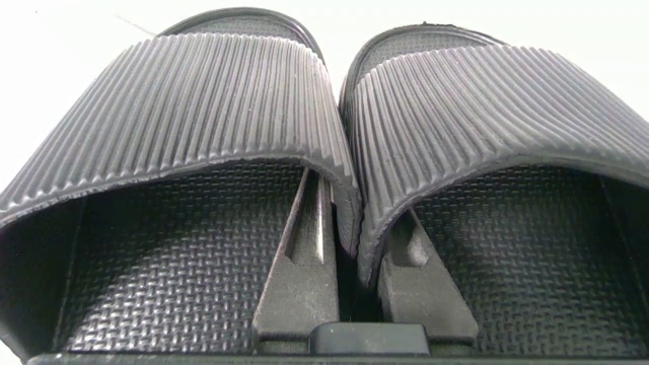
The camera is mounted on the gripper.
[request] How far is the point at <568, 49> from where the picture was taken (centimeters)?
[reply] Somewhere near 30.2 centimeters.
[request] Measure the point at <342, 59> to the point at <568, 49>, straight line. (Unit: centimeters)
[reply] ~20.9 centimeters
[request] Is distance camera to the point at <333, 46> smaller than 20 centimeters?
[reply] No.
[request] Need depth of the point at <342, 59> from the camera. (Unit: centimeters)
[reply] The point at <342, 59> sits about 31.6 centimeters away.
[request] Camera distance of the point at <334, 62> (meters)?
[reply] It's roughly 0.316 meters from the lens.
